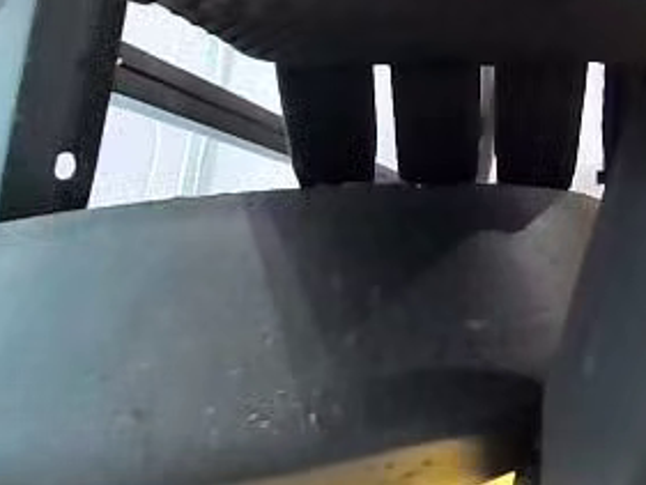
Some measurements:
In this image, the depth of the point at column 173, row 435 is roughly 9.7 cm.
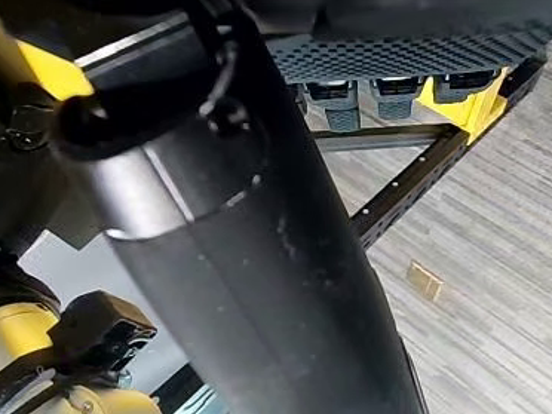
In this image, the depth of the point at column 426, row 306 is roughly 126.1 cm.
